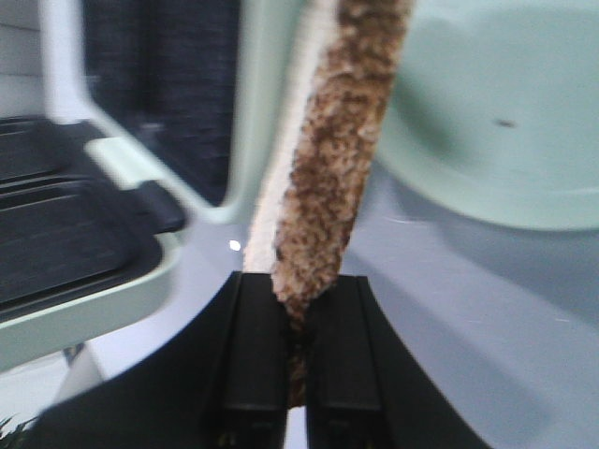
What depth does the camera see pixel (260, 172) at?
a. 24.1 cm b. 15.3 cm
a

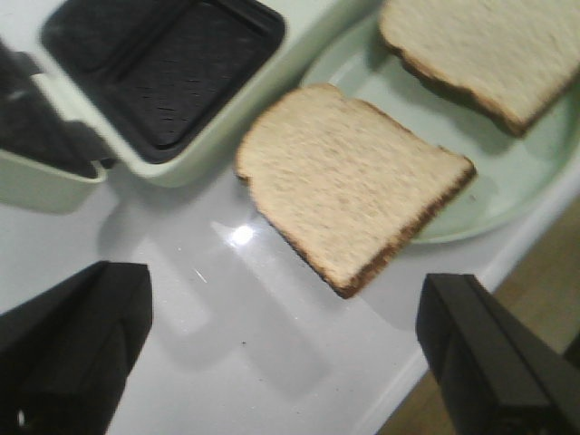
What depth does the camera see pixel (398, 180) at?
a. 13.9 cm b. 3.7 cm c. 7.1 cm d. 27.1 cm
d

